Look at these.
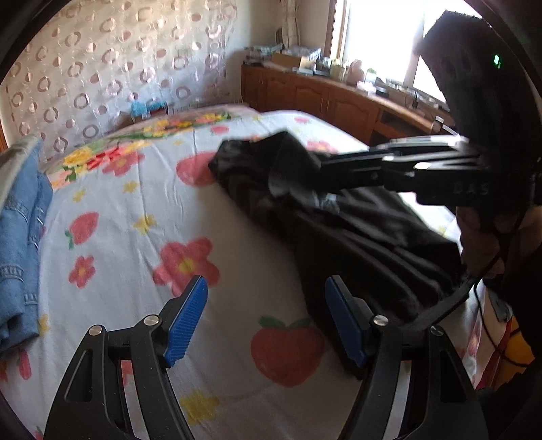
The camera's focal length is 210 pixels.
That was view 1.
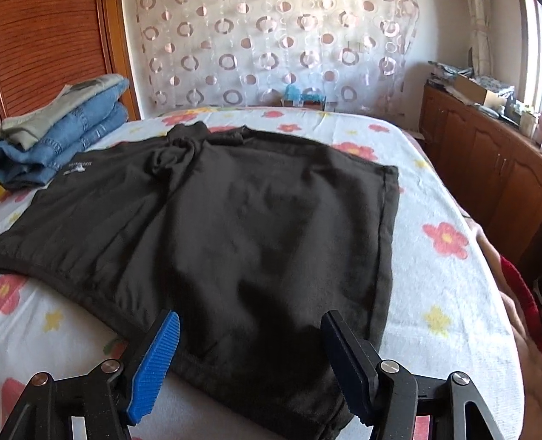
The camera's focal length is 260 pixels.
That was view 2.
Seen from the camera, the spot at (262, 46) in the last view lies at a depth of 1.709 meters.
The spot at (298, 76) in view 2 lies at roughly 1.829 meters from the camera.
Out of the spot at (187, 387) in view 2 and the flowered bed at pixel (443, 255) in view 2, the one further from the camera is the flowered bed at pixel (443, 255) in view 2.
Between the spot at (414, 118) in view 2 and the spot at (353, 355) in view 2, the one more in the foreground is the spot at (353, 355) in view 2.
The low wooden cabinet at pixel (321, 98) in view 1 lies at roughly 1.212 meters from the camera.
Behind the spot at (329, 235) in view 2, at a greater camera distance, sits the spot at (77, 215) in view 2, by 0.032 meters.
